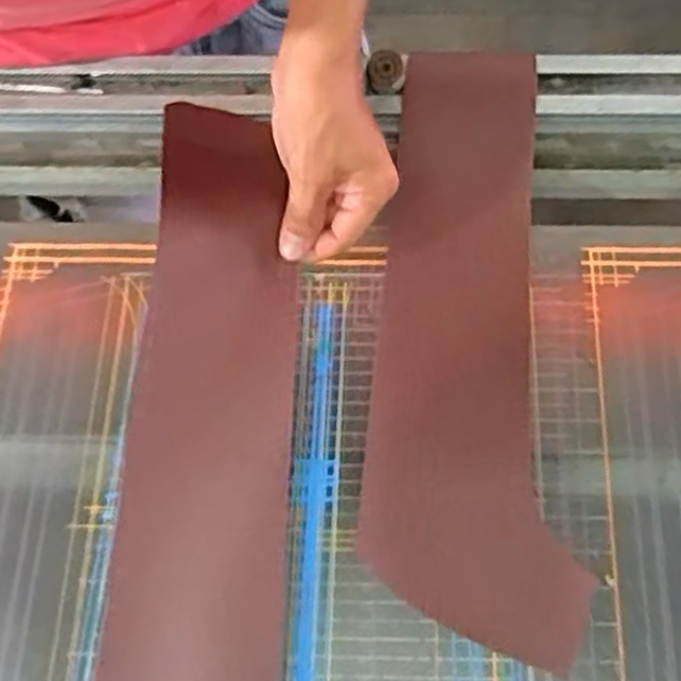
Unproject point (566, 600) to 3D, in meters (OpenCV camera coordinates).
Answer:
(0.130, 0.148, 0.442)

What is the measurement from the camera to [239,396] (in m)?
0.440

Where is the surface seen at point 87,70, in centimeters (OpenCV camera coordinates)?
(-17.5, -18.9, 56.5)

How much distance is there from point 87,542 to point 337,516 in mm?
147

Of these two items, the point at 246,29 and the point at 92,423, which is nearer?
the point at 92,423

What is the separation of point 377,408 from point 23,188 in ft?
1.038

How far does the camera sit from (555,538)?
1.495 feet

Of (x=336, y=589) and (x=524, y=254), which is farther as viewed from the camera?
(x=524, y=254)

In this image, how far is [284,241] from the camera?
48.6 cm

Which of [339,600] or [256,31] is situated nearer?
[339,600]

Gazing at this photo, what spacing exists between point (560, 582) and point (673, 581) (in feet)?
0.209

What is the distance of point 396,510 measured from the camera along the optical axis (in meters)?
0.468

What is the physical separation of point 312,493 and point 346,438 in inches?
1.52

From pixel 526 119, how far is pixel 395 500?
0.888 feet

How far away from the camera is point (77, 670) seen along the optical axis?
1.484ft

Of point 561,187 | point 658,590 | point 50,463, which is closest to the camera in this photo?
point 658,590

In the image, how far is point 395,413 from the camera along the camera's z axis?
0.490m

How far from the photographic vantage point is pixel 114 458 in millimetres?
496

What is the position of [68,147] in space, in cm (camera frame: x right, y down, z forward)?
(-19.3, -13.8, 58.0)

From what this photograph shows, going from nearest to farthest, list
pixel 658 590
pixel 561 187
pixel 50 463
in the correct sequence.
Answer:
1. pixel 658 590
2. pixel 50 463
3. pixel 561 187

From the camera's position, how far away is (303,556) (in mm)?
467

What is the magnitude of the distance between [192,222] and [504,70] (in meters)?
0.242

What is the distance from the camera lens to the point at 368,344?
0.506 m
